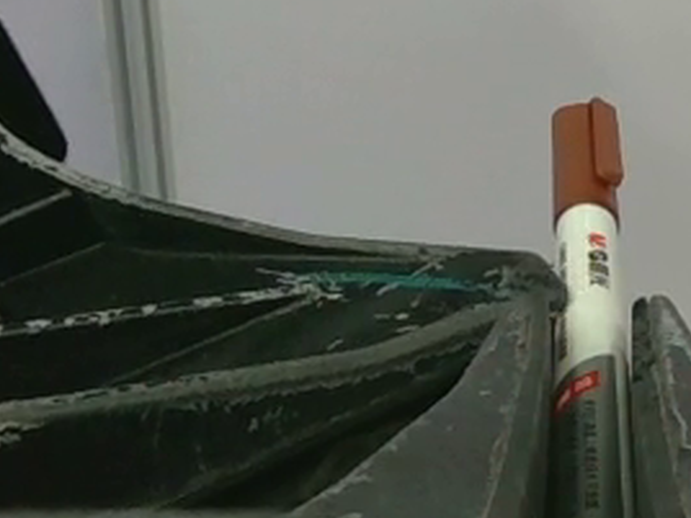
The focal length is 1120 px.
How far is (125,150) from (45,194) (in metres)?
0.774

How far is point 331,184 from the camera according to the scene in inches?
34.96

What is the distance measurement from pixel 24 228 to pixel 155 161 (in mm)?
783

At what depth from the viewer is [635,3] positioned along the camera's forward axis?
0.717 m

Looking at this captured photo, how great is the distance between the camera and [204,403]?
0.145 m

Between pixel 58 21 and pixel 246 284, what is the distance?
2.466ft

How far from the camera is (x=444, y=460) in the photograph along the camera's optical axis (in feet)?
0.302

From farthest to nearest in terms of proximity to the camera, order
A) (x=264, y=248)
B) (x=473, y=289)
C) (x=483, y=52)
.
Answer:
(x=483, y=52)
(x=264, y=248)
(x=473, y=289)

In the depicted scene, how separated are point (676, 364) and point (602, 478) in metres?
0.014

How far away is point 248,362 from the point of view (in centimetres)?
15.8

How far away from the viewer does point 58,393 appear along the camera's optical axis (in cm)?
15.8

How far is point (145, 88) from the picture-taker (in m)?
0.945

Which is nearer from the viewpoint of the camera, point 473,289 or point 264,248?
point 473,289

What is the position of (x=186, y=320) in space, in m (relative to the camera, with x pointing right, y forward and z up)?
(-0.021, 0.163, -0.008)

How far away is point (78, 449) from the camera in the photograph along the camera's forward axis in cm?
14.3

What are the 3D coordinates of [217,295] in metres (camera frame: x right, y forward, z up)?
(-0.018, 0.175, -0.005)

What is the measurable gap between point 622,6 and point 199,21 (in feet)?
1.146

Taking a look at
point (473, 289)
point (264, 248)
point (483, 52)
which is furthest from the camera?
point (483, 52)

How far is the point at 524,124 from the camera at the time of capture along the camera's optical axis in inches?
30.94

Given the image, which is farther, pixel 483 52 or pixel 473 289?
pixel 483 52

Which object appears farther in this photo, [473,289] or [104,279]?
[104,279]

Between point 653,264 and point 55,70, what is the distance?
1.521 ft

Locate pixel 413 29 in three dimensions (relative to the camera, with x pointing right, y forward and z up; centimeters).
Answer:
(5.1, 81.1, 16.7)
